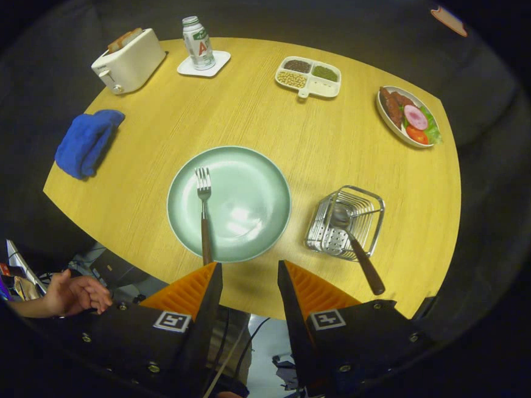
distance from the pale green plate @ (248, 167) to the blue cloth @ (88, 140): 34.8 centimeters
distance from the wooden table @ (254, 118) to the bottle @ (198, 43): 27.2 centimeters
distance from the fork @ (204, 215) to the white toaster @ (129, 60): 49.5 centimeters
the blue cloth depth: 30.5 centimeters
